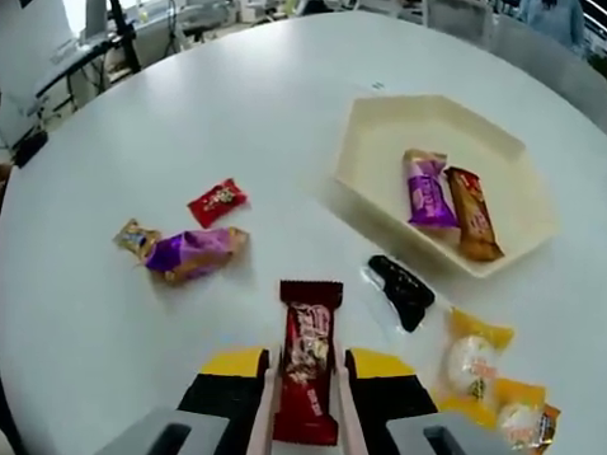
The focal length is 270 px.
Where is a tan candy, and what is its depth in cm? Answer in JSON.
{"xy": [131, 238], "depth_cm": 18.5}
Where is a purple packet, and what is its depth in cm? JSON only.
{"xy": [427, 192], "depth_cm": 18.2}
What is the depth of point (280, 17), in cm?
333.4
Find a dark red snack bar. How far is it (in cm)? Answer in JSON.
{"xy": [305, 350], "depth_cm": 12.9}
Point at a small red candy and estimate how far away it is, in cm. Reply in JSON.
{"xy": [219, 201], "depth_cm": 19.7}
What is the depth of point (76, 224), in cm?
20.1
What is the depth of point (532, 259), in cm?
16.7
